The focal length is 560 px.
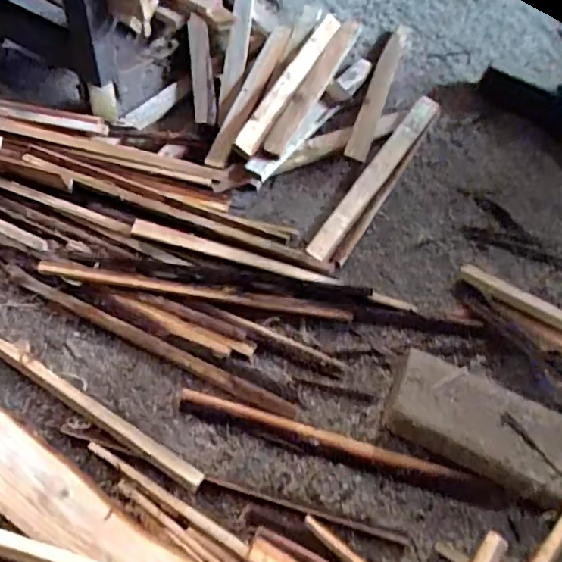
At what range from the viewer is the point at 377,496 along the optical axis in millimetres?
774

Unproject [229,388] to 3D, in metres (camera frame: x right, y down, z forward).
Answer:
(-0.077, 0.160, 0.831)

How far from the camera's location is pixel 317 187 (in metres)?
1.05

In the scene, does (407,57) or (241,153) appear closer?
(241,153)

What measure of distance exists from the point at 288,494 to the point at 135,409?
0.25m

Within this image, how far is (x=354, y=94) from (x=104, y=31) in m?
0.51

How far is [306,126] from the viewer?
1070 mm

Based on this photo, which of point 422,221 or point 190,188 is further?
point 422,221

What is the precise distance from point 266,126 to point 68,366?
516mm

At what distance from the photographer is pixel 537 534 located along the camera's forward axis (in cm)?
74.2

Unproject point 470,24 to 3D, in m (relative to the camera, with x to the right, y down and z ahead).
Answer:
(0.423, -0.571, 1.248)

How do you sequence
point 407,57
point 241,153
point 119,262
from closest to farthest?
point 119,262 < point 241,153 < point 407,57

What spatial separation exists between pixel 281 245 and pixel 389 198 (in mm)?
249

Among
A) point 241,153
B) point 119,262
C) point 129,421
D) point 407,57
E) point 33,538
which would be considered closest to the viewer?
point 33,538

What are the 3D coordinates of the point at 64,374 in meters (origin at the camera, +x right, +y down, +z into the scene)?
(-0.312, 0.135, 0.806)

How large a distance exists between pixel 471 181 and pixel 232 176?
473mm

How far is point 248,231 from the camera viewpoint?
92.7 centimetres

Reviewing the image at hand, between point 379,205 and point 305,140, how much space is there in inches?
7.29

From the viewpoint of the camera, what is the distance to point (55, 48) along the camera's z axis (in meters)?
0.93

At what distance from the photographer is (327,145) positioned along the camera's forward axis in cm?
106.8

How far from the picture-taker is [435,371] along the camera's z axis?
0.81 meters

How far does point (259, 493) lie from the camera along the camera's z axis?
771mm

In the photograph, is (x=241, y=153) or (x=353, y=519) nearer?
(x=353, y=519)
